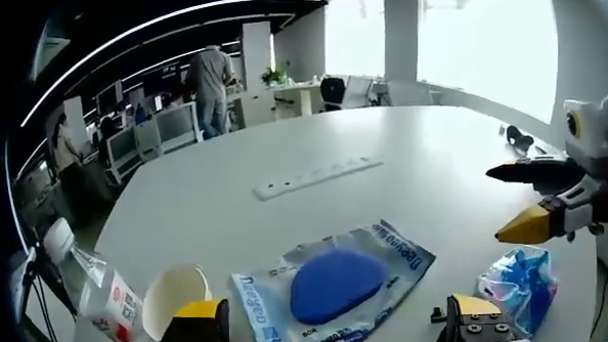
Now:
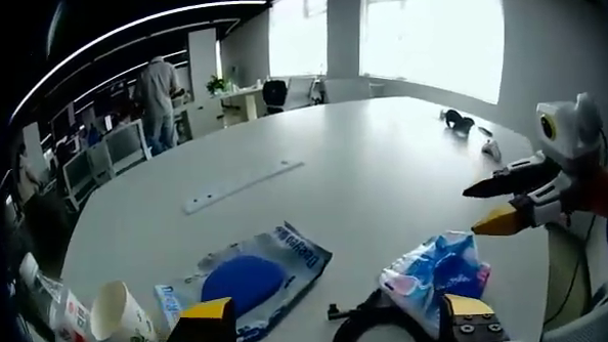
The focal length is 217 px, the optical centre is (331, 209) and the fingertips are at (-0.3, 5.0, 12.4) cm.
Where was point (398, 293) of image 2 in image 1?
[497, 299]
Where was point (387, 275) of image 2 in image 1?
[484, 282]
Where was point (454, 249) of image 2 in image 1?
[533, 263]
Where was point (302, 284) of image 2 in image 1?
[406, 285]
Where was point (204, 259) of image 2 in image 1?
[292, 250]
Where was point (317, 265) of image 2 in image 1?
[421, 267]
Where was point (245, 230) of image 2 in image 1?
[333, 224]
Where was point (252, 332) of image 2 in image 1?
[354, 334]
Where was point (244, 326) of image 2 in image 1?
[343, 327]
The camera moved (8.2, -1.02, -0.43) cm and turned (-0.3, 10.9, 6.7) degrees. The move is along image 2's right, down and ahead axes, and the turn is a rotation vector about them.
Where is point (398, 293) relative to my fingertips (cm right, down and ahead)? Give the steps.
In image 1: (497, 299)
Lens distortion: too large to triangulate
Estimated depth ≈ 20.1 cm
Right of the camera ≈ 6.8 cm
Down from the camera ≈ 8.5 cm
From the fingertips = (right, down, depth) - fingertips = (6.8, 8.5, 20.1) - (-0.3, 5.0, 12.4) = (7.1, 3.5, 7.7) cm
Would the fingertips close on that exact spot? no
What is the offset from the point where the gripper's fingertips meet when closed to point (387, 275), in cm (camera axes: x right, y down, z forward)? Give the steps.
In image 1: (484, 282)
Lens distortion: too large to triangulate
Estimated depth ≈ 22.3 cm
Right of the camera ≈ 6.1 cm
Down from the camera ≈ 7.2 cm
From the fingertips = (right, down, depth) - fingertips = (6.1, 7.2, 22.3) - (-0.3, 5.0, 12.4) = (6.4, 2.2, 9.9) cm
Would the fingertips close on that exact spot? no
